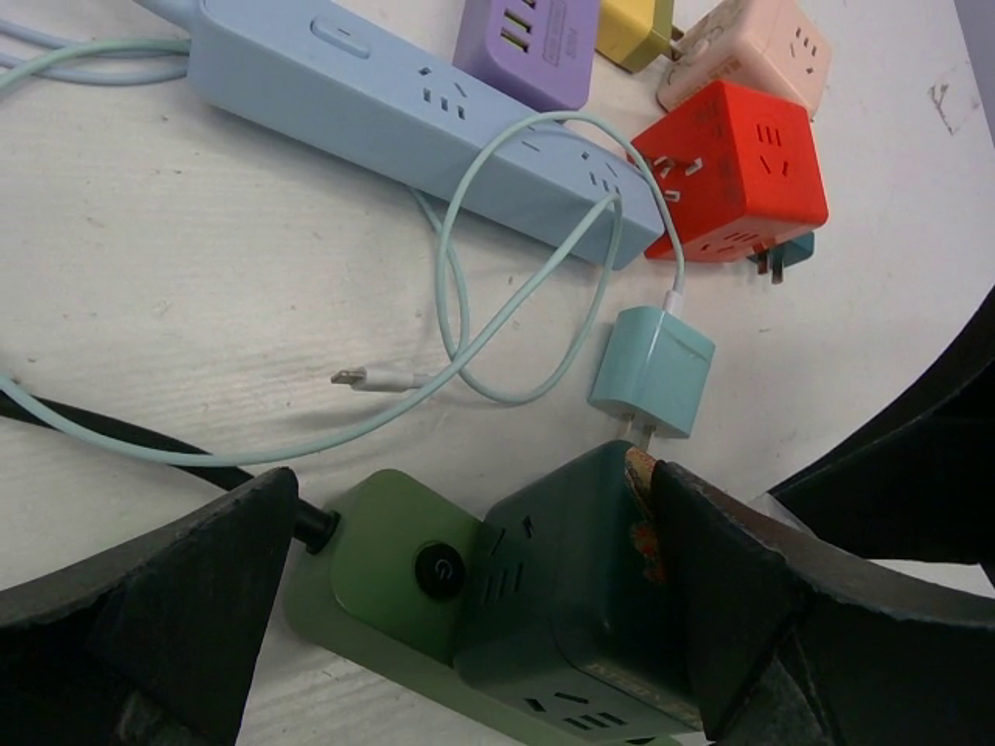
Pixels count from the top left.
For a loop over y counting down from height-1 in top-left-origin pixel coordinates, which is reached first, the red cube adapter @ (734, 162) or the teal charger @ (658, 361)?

The teal charger

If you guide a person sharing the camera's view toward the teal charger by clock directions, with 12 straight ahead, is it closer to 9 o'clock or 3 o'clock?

3 o'clock

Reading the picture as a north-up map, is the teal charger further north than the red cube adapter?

No

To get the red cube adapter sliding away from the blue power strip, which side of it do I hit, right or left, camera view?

Left

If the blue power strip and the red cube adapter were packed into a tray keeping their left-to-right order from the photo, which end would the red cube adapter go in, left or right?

Right

